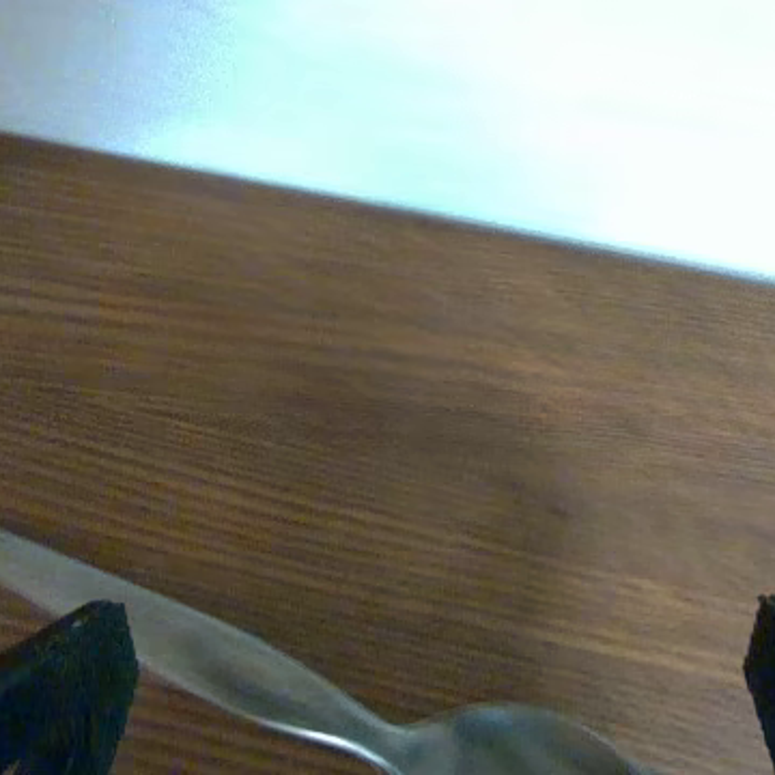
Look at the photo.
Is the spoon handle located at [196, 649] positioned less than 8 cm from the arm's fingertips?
yes
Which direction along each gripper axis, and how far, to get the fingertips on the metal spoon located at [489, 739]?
right by 0.8 cm, down by 3.1 cm, forward by 0.8 cm
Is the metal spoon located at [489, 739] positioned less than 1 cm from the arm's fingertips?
no
